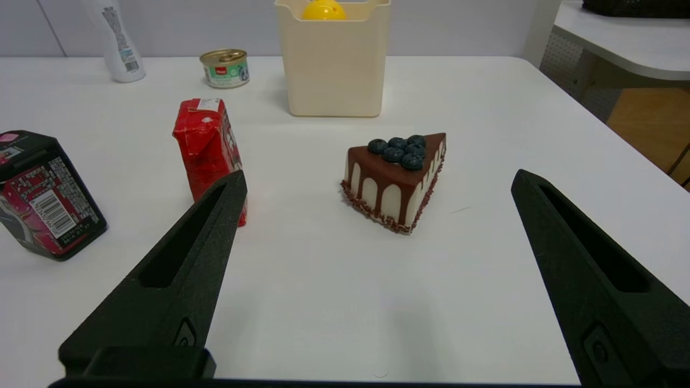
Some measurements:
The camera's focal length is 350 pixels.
Where along the depth axis is the cake slice at x=397, y=180, counting from the camera? In millimetres, please. 246 millimeters
How far into the scene is the red carton at x=207, y=146, counting from the camera? In millimetres, please. 226 millimeters
Looking at this photo, what's the depth of the spot at pixel x=33, y=291? In millimetres, please. 230 millimeters
hey which is further back, the spot at pixel x=165, y=136 or the spot at pixel x=44, y=338 The spot at pixel x=165, y=136
Distance from the red carton at x=207, y=146 to the cake slice at x=397, y=180? In millimetres, please. 129 millimeters
What distance is the spot at pixel x=535, y=366 from the camera at? In millimetres, please. 191 millimeters
farther from camera: the spot at pixel x=302, y=101 or the spot at pixel x=476, y=337? The spot at pixel x=302, y=101
